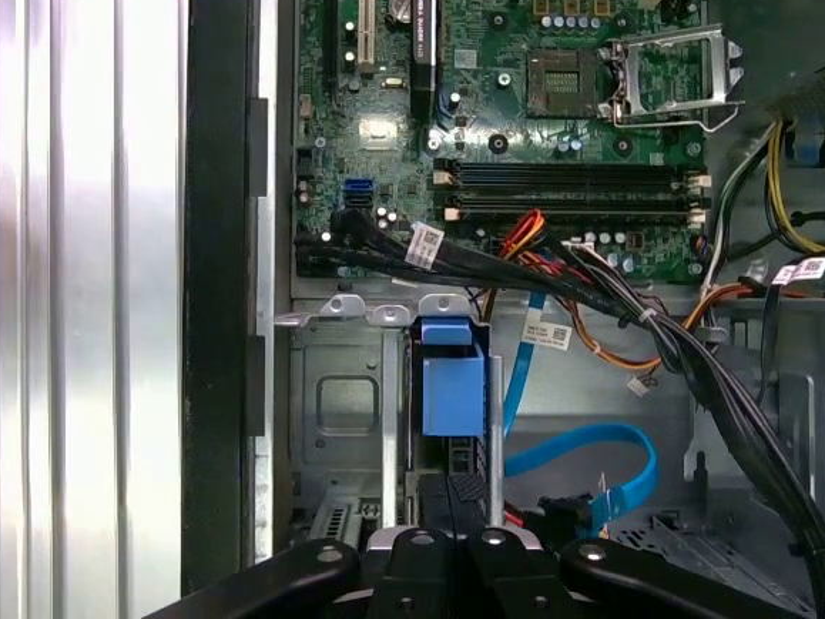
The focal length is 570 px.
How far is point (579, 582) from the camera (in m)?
0.106
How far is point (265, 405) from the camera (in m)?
0.180
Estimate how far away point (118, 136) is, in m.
0.348
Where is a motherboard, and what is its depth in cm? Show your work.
Position in the image: (482, 80)
Endpoints: (296, 104), (694, 109)
Apparent size = √((694 − 296)² + (109 − 104)²) = 398 px
Actual size ≈ 22.7 cm
Depth = focal length × actual size / apparent size = 570 × 22.7 / 398 = 32.5 cm
